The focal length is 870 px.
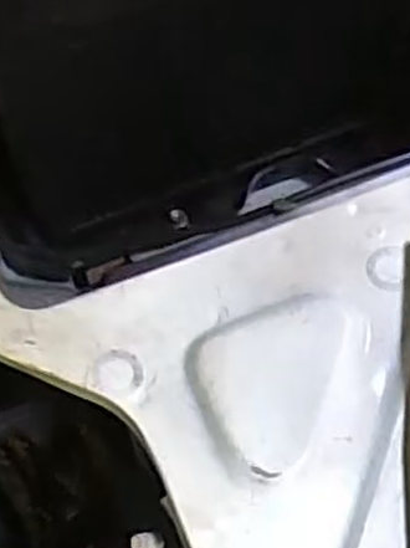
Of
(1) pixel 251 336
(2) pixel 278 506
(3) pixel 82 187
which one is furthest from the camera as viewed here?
(3) pixel 82 187

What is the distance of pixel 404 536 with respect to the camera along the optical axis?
1.110 ft

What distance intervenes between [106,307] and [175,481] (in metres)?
0.09

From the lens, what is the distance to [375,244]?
415 millimetres

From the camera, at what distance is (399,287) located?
15.86 inches

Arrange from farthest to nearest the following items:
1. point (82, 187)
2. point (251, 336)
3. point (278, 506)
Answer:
point (82, 187)
point (251, 336)
point (278, 506)

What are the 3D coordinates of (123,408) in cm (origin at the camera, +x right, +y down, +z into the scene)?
(-3.6, 5.9, 37.9)

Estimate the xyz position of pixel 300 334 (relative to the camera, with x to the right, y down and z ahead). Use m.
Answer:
(0.042, 0.027, 0.390)

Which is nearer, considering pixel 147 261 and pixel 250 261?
pixel 250 261

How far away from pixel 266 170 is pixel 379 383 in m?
0.25

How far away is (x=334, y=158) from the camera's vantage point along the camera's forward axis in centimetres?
60.0

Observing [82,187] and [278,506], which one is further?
[82,187]

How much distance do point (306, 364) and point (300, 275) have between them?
1.85 inches

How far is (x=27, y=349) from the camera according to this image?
0.39 meters

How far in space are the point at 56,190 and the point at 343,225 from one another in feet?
0.73

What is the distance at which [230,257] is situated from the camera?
413mm

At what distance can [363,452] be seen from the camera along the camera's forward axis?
0.36 metres

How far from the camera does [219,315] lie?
1.316 ft

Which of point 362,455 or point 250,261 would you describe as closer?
point 362,455

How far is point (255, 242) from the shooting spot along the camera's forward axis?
0.42 meters

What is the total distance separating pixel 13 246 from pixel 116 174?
0.08 meters

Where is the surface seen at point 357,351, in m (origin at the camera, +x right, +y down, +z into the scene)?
(0.067, 0.034, 0.386)

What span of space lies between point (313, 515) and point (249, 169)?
0.30 meters
